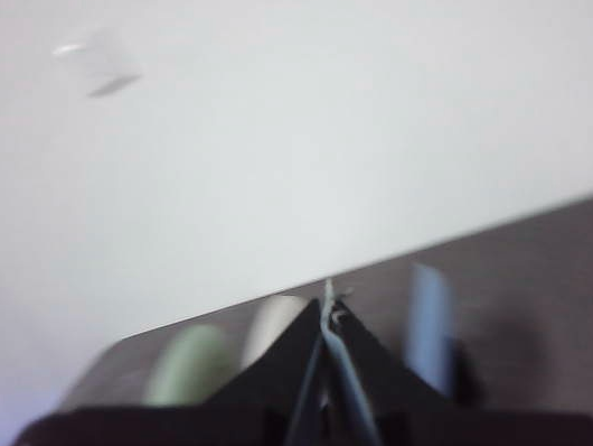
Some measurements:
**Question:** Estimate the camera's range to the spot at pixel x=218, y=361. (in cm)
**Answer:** 63.0 centimeters from the camera.

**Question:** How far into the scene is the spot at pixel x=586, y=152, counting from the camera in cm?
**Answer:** Somewhere near 71.8 centimeters.

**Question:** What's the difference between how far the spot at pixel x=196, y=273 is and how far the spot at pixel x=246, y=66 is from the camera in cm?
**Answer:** Around 23.7 centimeters, I think.

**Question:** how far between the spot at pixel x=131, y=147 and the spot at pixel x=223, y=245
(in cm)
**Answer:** ~23.5 centimeters

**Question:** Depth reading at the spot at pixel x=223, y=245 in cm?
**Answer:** I'd estimate 94.8 centimeters.

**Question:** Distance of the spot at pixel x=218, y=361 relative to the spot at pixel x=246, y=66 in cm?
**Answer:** About 42.5 centimeters, straight-line.

